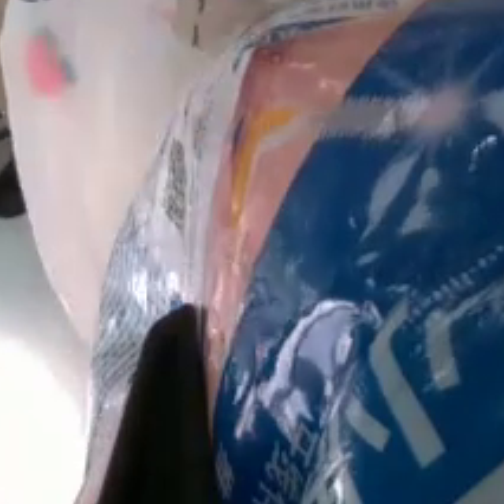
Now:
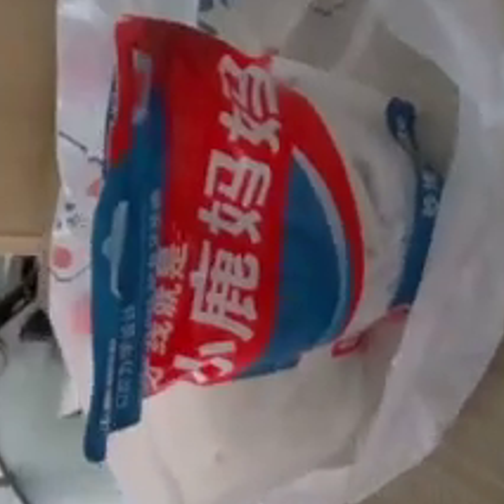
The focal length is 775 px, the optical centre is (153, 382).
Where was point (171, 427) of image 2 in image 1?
[116, 221]
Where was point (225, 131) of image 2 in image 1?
out of view
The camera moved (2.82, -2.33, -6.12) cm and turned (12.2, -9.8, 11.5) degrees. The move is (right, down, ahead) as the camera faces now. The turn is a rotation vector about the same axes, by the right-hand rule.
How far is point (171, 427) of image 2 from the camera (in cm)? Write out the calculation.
In image 1: (116, 221)
Lens distortion: small
Without the rotation = (116, 221) rotated by (-12.2, 9.8, -11.5) degrees = (234, 384)
Shift in x = 234 − 171 = 63 px
Pixels from centre = 234 − 153 = 81 px
Depth = (focal length × move right − pixels from centre × move ahead) / shift = (775 × 2.82 − 81 × (-6.12)) / 63 = (2185.5 − (-495.72)) / 63 = 2681.22 / 63 = 42.6 cm
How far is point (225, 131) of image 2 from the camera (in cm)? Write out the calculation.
In image 1: out of view, so can't triangulate
Depth ≈ 28.0 cm
